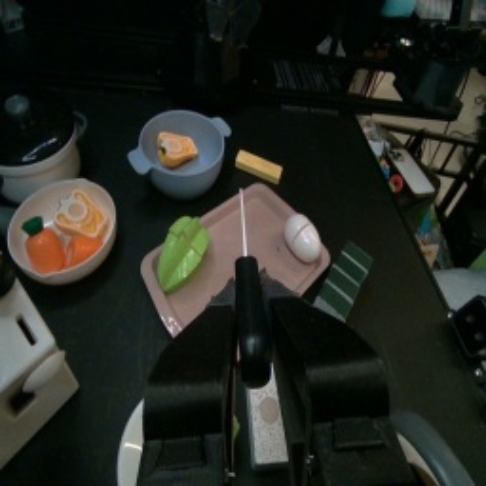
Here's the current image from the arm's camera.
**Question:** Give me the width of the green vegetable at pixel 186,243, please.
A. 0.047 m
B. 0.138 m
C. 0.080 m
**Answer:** A

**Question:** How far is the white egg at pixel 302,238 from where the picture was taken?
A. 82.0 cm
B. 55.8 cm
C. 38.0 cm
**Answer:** C

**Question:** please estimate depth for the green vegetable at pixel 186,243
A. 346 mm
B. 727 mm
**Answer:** A

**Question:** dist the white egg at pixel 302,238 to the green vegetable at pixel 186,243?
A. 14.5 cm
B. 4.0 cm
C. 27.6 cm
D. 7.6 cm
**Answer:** A

